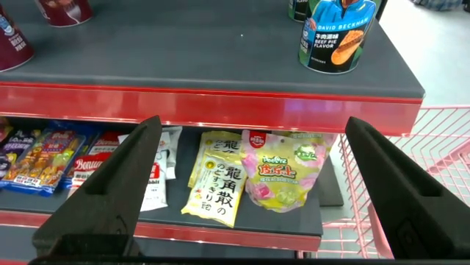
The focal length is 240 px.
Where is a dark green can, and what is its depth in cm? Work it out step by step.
Location: (338, 33)
Edges: (304, 27), (363, 40)
Apparent size = sqrt((363 - 304)^2 + (40 - 27)^2) = 60 px
Physical size ≈ 5.7 cm
Distance from the camera = focal length * physical size / apparent size = 240 * 5.7 / 60 = 22.8 cm
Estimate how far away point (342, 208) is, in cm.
104.4
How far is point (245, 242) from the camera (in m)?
0.580
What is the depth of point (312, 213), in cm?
58.5
